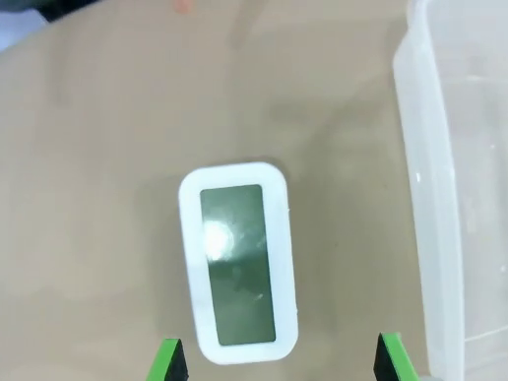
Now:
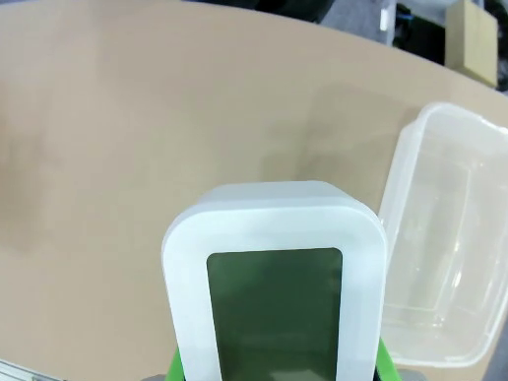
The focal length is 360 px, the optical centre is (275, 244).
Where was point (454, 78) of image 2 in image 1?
out of view
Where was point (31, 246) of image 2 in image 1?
out of view
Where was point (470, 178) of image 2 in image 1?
out of view
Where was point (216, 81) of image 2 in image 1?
[76, 124]
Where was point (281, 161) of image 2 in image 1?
hidden
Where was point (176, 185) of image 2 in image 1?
[92, 297]
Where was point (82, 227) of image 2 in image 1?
out of view
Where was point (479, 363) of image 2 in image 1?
out of view
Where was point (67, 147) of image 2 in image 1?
out of view
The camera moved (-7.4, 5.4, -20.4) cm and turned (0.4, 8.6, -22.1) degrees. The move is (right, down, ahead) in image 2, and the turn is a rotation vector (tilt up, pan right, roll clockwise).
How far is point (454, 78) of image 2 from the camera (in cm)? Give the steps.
In image 1: out of view, so can't triangulate
Depth ≈ 47.1 cm
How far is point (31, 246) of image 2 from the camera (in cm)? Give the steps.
In image 1: out of view, so can't triangulate
Depth ≈ 44.7 cm
